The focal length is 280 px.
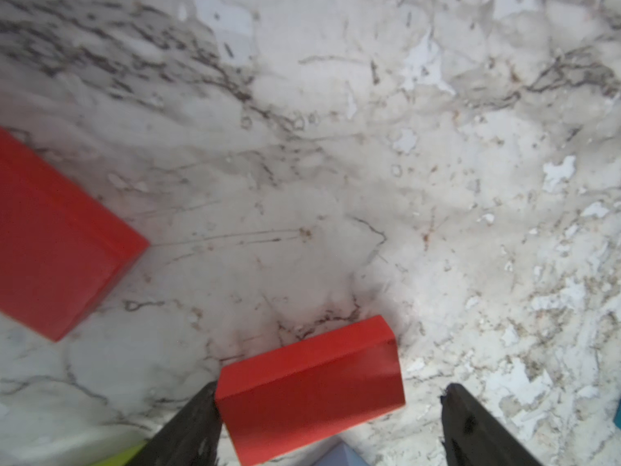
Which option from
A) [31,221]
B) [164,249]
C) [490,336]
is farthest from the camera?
[490,336]

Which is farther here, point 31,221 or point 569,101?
point 569,101

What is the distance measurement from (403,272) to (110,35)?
11.1 centimetres

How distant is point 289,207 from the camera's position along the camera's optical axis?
0.304 ft

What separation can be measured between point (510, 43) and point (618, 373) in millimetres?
172

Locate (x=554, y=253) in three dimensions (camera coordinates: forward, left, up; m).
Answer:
(0.112, -0.107, -0.008)

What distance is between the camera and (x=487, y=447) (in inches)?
2.49

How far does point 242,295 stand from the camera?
0.097 meters

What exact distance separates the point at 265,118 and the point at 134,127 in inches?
1.42

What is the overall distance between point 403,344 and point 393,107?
0.283ft

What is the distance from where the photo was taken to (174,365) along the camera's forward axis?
10.0cm

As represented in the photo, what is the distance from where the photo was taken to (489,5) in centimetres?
8.7

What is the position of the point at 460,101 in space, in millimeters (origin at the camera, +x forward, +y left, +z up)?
(92, -52, 43)

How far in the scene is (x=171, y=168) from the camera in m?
0.086

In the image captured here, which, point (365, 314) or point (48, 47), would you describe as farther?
point (365, 314)

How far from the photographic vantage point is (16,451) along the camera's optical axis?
99mm

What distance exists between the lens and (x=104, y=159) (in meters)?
0.083

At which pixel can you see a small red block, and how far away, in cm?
(308, 388), 8.9 cm
